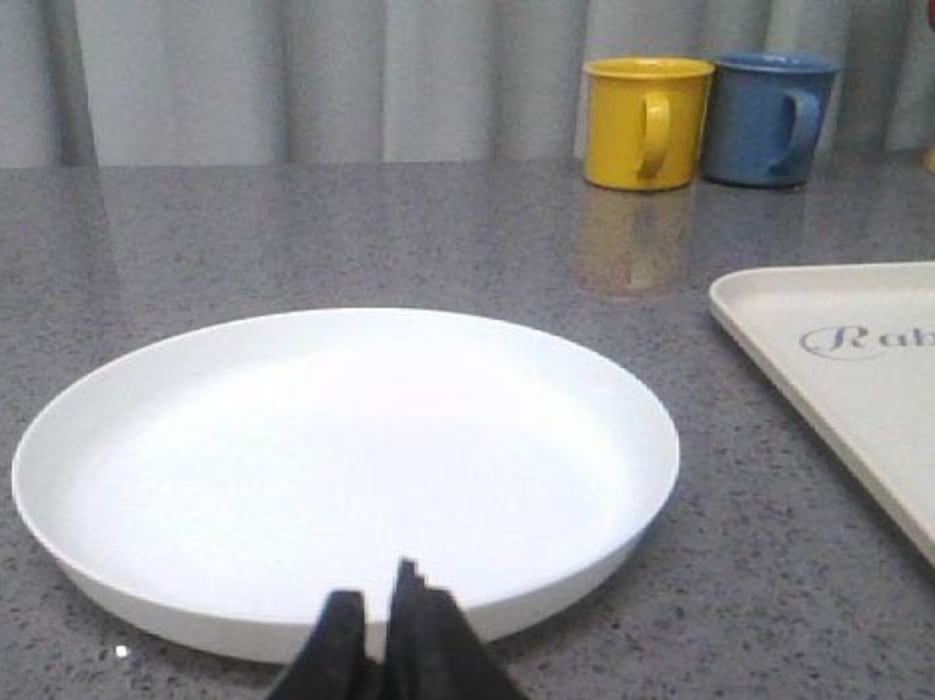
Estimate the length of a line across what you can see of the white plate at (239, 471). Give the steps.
Physical size ~ 17.1 cm
Edge pixels: (19, 510), (677, 453)
Size in the image = sqrt((677 - 19)**2 + (510 - 453)**2) = 660 px
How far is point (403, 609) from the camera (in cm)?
11.3
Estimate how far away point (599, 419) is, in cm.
30.7
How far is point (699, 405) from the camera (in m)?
0.338
